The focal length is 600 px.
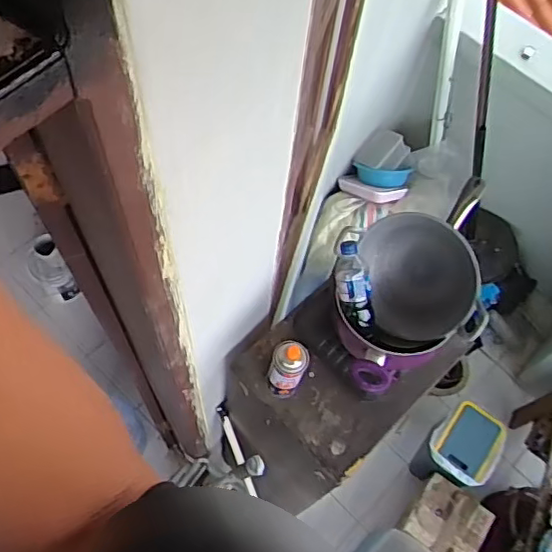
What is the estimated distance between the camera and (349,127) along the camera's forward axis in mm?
2422

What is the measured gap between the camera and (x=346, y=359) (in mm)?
1260

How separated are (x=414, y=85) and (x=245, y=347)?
5.714 feet

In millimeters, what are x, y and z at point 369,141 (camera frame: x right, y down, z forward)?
(362, -520, 2342)

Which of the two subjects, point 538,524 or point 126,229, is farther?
point 538,524

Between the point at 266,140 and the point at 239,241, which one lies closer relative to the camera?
the point at 266,140

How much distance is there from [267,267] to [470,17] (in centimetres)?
138.4

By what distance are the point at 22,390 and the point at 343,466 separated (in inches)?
45.61

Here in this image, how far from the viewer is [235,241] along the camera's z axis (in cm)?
113.8

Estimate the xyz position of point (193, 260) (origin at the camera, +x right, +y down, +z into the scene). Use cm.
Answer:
(-17.0, -3.2, 123.5)

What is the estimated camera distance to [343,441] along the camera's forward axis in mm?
1295

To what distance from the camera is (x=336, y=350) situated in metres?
1.272

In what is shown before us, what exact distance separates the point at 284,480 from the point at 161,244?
1.098m

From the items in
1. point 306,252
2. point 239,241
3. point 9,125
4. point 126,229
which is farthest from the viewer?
point 306,252

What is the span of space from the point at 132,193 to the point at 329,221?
1791 mm

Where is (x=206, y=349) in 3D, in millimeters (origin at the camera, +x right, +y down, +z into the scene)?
(-158, 168, 1367)

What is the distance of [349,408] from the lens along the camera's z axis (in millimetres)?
1306

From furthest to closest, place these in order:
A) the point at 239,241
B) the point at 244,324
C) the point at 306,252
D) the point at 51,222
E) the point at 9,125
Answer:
the point at 306,252 > the point at 244,324 > the point at 239,241 > the point at 51,222 > the point at 9,125

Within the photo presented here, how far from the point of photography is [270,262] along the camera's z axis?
113.1 cm

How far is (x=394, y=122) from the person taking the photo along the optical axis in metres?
2.235

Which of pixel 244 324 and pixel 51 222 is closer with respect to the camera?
pixel 51 222

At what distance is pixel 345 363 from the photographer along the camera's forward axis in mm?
1269

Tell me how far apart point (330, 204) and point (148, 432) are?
107.8cm
